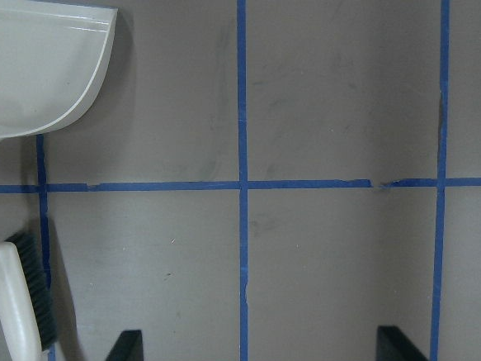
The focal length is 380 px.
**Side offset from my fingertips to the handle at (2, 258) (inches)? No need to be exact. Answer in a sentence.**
For the fingers to line up with the handle at (2, 258), the hand should shift 10 in to the left.

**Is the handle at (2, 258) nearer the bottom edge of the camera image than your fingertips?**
No.

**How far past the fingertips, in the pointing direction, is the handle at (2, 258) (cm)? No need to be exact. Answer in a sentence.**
The along-axis distance from the fingertips to the handle at (2, 258) works out to 25 cm.

